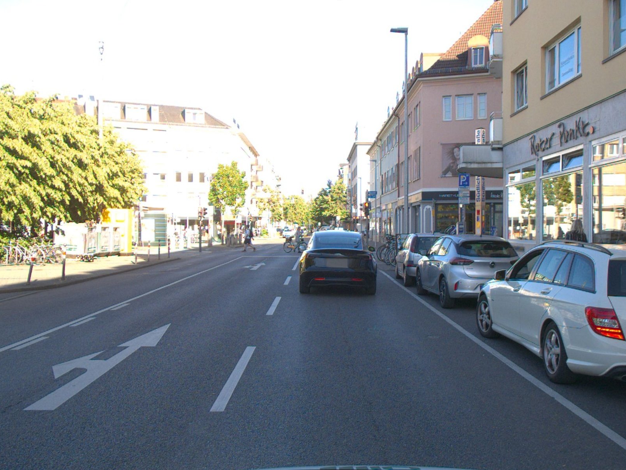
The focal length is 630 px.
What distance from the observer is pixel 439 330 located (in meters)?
9.80

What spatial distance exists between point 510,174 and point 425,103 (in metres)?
20.2

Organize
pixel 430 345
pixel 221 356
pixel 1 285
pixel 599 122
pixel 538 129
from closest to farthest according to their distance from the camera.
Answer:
pixel 221 356 → pixel 430 345 → pixel 599 122 → pixel 1 285 → pixel 538 129

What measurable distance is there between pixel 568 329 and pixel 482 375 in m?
1.09

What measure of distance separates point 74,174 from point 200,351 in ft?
77.6

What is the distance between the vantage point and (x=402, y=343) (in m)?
8.65

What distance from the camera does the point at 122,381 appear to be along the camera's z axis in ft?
21.3

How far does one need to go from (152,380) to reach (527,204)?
19.4 m

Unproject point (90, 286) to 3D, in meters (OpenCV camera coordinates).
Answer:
(-6.33, 1.40, 18.31)

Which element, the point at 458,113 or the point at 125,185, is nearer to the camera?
the point at 125,185

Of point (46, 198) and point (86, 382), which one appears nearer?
point (86, 382)

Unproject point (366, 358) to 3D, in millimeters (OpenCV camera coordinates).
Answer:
(644, 1416, 7556)

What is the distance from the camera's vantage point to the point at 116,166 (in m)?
33.9

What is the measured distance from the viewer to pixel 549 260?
24.5 ft

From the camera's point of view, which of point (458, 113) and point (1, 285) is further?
point (458, 113)

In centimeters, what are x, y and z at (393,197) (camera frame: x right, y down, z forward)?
(760, -341, 5926)

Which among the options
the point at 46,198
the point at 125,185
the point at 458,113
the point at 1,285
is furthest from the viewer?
the point at 458,113

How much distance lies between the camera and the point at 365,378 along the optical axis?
666cm

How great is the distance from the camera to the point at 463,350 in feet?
26.9

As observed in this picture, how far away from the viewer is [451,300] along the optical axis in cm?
1246

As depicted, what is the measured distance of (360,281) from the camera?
14142 millimetres

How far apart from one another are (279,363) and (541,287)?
3.14 m

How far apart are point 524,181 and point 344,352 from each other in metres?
15.1
